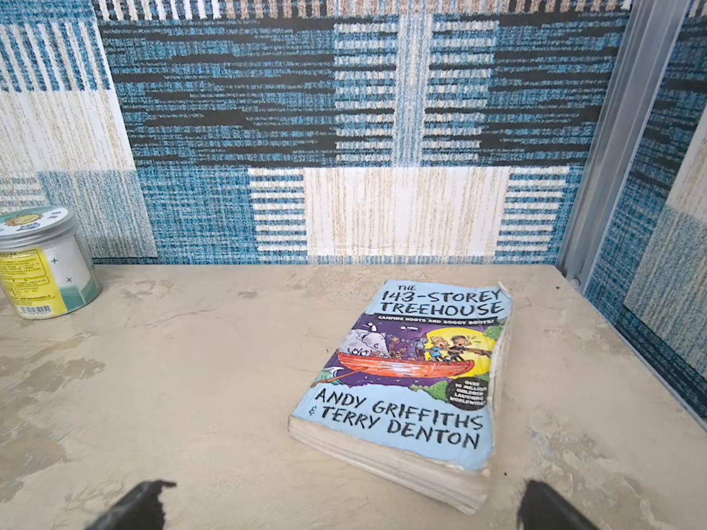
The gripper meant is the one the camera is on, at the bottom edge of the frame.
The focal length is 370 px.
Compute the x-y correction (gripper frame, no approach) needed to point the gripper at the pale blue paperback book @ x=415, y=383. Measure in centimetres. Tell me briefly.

You'd move 5.4 centimetres to the right and 8.1 centimetres down.

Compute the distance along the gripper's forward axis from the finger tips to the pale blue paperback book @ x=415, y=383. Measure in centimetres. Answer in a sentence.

The along-axis distance from the fingertips to the pale blue paperback book @ x=415, y=383 works out to 14.6 centimetres.

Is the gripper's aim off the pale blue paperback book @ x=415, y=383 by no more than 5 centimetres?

no

